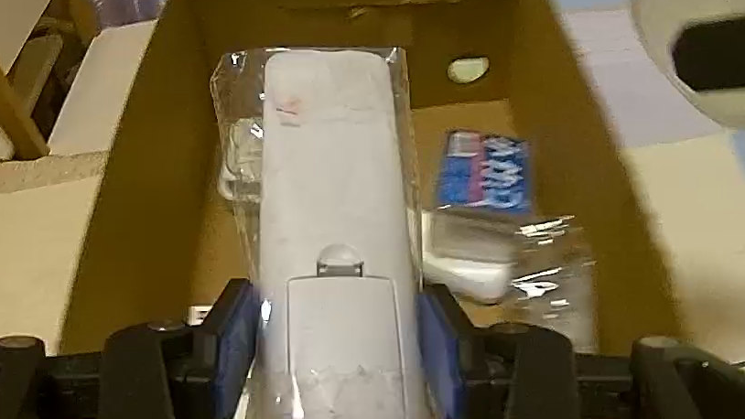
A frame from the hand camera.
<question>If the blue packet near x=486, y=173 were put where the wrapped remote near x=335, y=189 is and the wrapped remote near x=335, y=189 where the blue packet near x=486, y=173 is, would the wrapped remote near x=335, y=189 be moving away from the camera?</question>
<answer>Yes</answer>
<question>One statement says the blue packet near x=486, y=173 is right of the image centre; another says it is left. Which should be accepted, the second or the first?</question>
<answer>The first</answer>
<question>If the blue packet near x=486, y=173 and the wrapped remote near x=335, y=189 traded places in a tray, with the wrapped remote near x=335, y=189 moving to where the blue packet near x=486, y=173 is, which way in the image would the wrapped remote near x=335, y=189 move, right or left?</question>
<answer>Right</answer>
